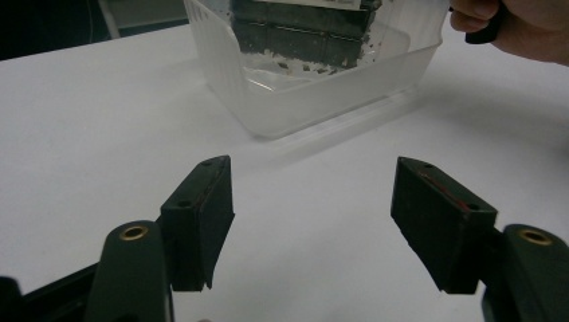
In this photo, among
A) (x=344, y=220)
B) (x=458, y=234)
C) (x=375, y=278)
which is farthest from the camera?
(x=344, y=220)

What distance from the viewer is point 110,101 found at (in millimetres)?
282

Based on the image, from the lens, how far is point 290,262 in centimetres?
17.7

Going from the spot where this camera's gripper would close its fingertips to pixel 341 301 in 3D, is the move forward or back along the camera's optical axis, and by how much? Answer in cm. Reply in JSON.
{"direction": "forward", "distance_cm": 4.9}

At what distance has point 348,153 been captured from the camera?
9.72 inches

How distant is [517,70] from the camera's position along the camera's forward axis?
37.6 cm

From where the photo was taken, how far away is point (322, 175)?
22.8 centimetres

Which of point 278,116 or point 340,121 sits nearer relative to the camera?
point 278,116

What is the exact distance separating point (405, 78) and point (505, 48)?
8.7cm

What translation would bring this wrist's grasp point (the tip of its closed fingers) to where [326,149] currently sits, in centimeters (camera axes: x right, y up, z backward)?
(2.6, 1.7, -13.6)

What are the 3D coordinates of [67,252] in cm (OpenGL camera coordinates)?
(-13.1, -5.5, -17.4)

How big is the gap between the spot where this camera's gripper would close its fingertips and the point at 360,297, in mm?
92

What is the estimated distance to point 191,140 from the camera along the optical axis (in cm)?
24.9

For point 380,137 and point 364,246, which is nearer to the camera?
point 364,246

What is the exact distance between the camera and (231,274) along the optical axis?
0.170 meters

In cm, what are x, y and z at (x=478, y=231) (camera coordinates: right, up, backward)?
(4.6, -1.7, -6.9)

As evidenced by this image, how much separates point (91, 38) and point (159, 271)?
1955mm

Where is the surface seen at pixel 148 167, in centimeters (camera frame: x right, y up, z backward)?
(-10.6, -0.4, -22.5)

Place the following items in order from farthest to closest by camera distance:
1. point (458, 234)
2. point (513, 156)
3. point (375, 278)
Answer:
point (513, 156) > point (375, 278) > point (458, 234)

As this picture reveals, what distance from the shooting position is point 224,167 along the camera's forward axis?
9.4cm

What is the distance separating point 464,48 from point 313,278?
0.416 m

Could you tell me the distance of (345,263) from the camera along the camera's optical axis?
17.8cm

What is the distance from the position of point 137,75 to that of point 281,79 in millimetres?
157

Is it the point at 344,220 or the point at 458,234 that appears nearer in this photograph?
the point at 458,234

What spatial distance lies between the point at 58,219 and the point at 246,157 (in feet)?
0.437

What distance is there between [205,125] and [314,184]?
0.376ft

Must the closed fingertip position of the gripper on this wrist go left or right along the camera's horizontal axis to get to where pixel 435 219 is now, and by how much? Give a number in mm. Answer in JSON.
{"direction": "right", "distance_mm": 32}
